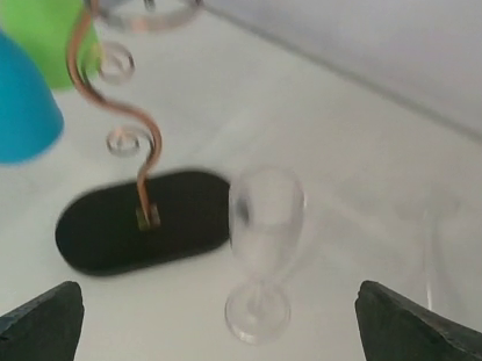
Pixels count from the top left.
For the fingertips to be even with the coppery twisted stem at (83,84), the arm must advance 24.5 cm.
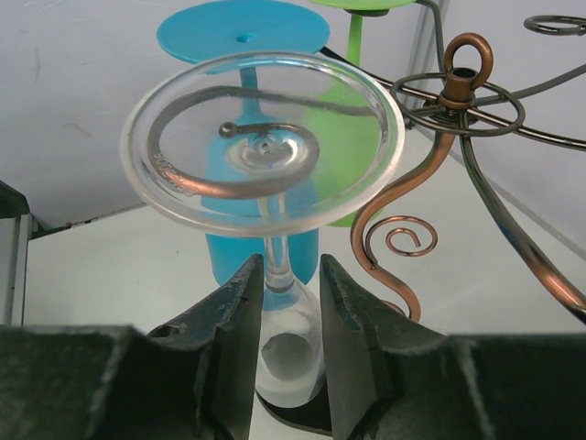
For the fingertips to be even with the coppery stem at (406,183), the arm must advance 5.3 cm.
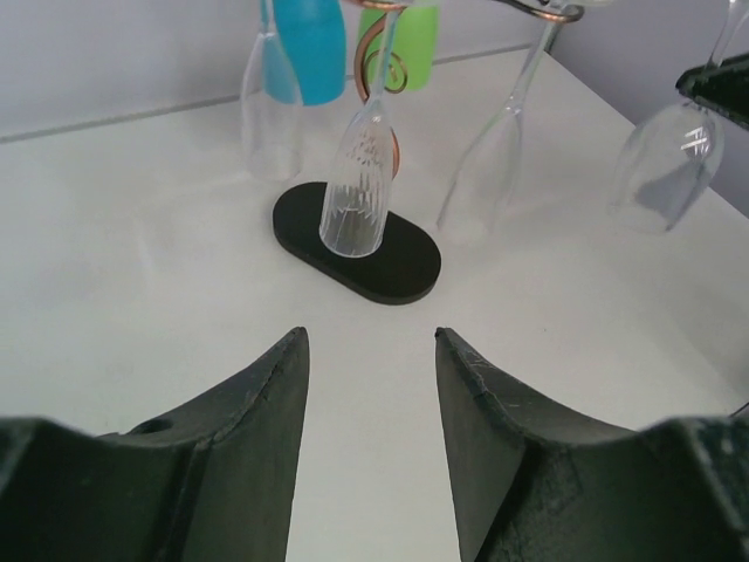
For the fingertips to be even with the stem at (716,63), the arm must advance 23.3 cm.
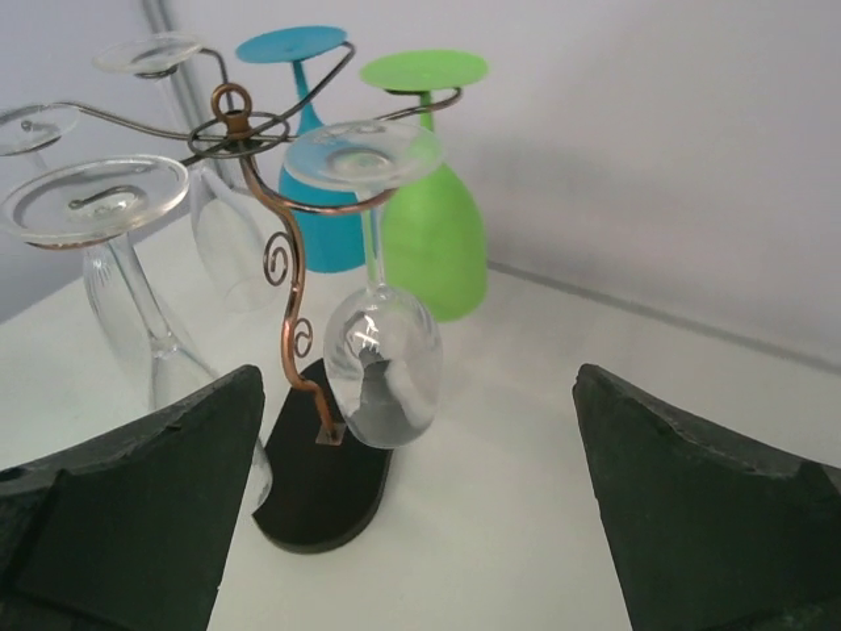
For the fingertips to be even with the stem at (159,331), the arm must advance 7.4 cm.
